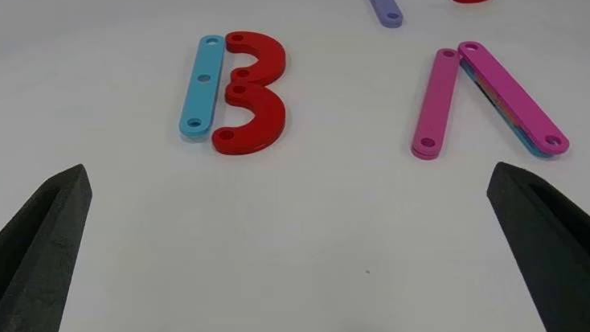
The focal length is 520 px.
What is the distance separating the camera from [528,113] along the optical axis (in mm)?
345

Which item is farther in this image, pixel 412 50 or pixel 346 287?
pixel 412 50

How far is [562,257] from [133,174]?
259 mm

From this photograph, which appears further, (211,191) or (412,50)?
(412,50)

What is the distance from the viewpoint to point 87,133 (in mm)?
337

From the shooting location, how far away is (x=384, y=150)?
1.086ft

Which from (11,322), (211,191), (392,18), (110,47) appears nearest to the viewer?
(11,322)

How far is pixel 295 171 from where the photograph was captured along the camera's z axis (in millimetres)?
316

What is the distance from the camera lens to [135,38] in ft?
1.398

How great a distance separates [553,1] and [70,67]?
415 millimetres

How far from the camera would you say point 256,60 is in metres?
0.401

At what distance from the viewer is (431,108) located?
1.150 ft

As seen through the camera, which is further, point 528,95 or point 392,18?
point 392,18

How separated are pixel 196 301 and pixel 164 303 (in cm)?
1.6

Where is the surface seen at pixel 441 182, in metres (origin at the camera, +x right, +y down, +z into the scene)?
(0.086, 0.010, 0.312)

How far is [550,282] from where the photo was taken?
10.0cm

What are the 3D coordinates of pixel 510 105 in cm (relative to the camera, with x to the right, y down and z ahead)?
(13.9, -3.9, 35.2)

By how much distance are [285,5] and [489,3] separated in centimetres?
17.8

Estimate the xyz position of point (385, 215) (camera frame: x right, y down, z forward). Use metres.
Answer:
(0.050, 0.028, 0.292)

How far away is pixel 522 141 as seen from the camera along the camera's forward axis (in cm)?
34.0

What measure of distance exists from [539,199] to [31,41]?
43.1 cm

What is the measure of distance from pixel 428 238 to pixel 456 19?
243 mm

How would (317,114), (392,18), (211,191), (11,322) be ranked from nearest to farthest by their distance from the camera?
(11,322)
(211,191)
(317,114)
(392,18)
